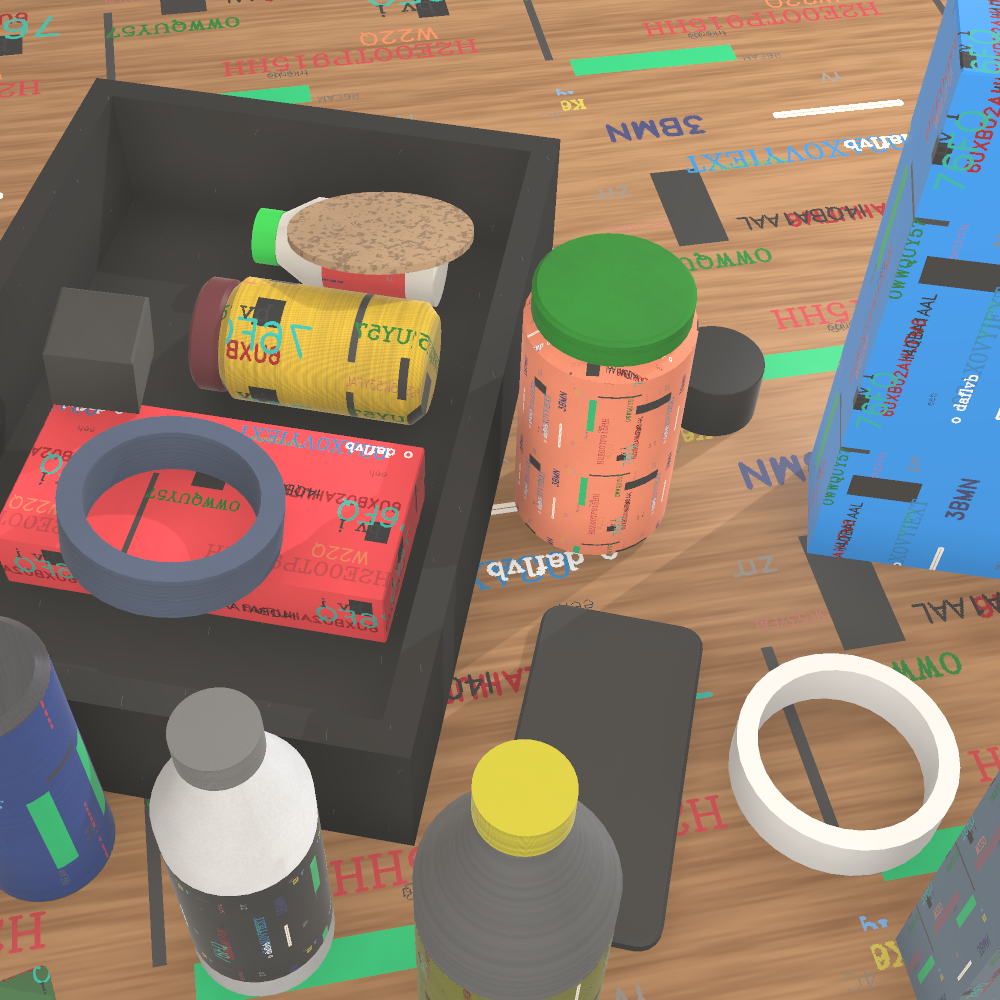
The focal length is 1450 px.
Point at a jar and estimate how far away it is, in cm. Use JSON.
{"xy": [602, 391], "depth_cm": 60.3}
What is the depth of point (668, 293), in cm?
60.5
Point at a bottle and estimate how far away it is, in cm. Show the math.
Pixel: (243, 845)
Edges: (162, 855), (320, 827)
Size in pixels = sqrt((320 - 162)^2 + (855 - 827)^2) = 160 px
Real size ≈ 5.4 cm
Depth = focal length * real size / size in pixels = 1450 * 5.4 / 160 = 48.9 cm
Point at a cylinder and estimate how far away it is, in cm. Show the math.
Pixel: (722, 382)
Edges: (715, 435), (735, 331)
Size in pixels = sqrt((735 - 715)^2 + (435 - 331)^2) = 106 px
Real size ≈ 5.5 cm
Depth = focal length * real size / size in pixels = 1450 * 5.5 / 106 = 75.2 cm
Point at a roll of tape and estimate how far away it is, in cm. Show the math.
Pixel: (170, 579)
Edges: (57, 517), (284, 517)
Size in pixels = 284 - 57 = 227 px
Real size ≈ 9.4 cm
Depth = focal length * real size / size in pixels = 1450 * 9.4 / 227 = 60.0 cm
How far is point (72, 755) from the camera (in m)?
0.531
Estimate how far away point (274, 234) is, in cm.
77.9
